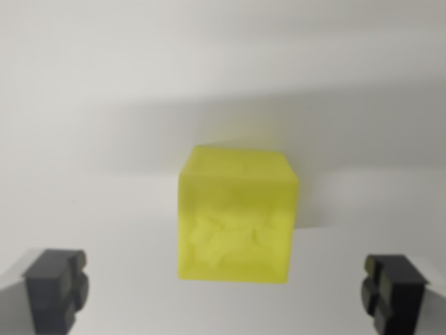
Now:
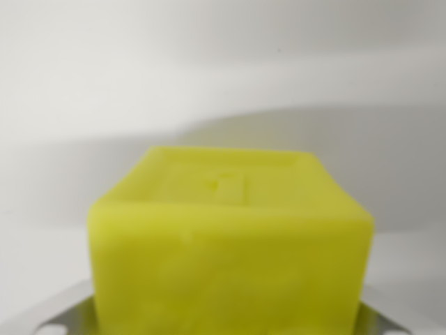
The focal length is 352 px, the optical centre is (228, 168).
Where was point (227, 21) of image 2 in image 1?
[236, 74]
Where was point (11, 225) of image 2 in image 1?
[77, 211]
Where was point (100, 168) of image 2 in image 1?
[143, 172]
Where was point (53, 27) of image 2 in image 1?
[116, 75]
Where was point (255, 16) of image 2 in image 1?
[256, 71]
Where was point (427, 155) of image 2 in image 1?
[375, 169]
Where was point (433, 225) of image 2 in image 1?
[380, 219]
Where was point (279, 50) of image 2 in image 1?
[272, 94]
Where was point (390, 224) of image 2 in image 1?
[349, 217]
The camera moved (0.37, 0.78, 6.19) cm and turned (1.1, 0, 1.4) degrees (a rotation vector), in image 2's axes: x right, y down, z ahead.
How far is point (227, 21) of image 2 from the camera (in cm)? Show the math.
In image 1: (236, 74)
Lens distortion: small
Without the rotation = (236, 74) rotated by (-1.1, 0, -1.4) degrees = (234, 81)
Shift in y = 81 − 21 = 60 px
Pixels from centre = 81 − 168 = -87 px
Depth = (focal length × move down − pixels from centre × move ahead) ÷ shift = (352 × 0.78 − (-87) × 6.19) ÷ 60 = (274.56 − (-538.53)) ÷ 60 = 813.09 ÷ 60 = 13.6 cm
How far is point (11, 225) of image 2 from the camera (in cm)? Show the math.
In image 1: (77, 211)
Lens distortion: small
Without the rotation = (77, 211) rotated by (-1.1, 0, -1.4) degrees = (78, 222)
Shift in x = 78 − 11 = 67 px
Pixels from centre = 78 − 228 = -150 px
Depth = (focal length × move right − pixels from centre × move ahead) ÷ shift = (352 × 0.37 − (-150) × 6.19) ÷ 67 = (130.24 − (-928.5)) ÷ 67 = 1058.74 ÷ 67 = 15.8 cm
